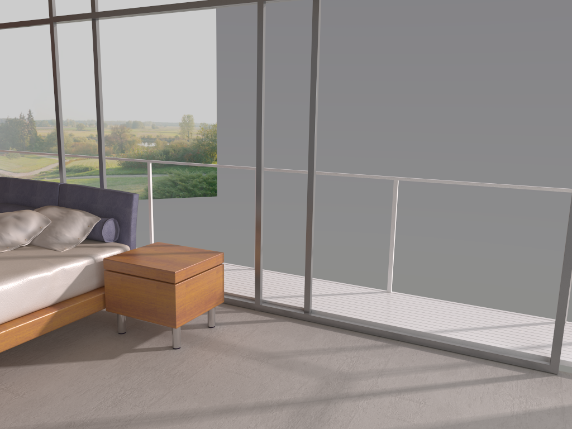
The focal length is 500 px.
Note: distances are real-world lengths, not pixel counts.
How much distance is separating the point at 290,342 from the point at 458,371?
1116 mm

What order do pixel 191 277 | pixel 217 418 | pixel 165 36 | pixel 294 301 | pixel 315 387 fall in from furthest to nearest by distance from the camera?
pixel 165 36 → pixel 294 301 → pixel 191 277 → pixel 315 387 → pixel 217 418

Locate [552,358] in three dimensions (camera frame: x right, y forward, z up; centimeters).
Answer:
(166, 309, -90)

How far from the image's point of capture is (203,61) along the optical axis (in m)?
23.8

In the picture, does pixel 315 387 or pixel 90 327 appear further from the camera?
pixel 90 327

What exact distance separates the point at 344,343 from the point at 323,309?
1.56 ft

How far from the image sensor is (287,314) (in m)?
3.91

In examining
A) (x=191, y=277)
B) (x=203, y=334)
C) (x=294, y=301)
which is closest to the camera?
(x=191, y=277)

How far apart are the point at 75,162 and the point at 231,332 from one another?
21.0m

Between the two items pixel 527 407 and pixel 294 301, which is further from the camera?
pixel 294 301

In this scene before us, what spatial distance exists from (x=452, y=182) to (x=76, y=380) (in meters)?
3.01

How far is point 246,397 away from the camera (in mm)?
2771

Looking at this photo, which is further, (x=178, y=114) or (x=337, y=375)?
(x=178, y=114)

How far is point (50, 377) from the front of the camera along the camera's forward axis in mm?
2941

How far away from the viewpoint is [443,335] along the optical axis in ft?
11.3

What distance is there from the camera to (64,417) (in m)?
2.56

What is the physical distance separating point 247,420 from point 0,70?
2249cm

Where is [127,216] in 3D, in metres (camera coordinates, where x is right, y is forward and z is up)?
(-1.25, 3.91, -0.02)

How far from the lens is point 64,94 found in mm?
21603

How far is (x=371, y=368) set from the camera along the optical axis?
10.3 feet

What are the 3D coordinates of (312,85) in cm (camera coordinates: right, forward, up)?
(19, 356, 92)

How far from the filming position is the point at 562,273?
2.99 metres

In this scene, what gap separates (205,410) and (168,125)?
22254 millimetres
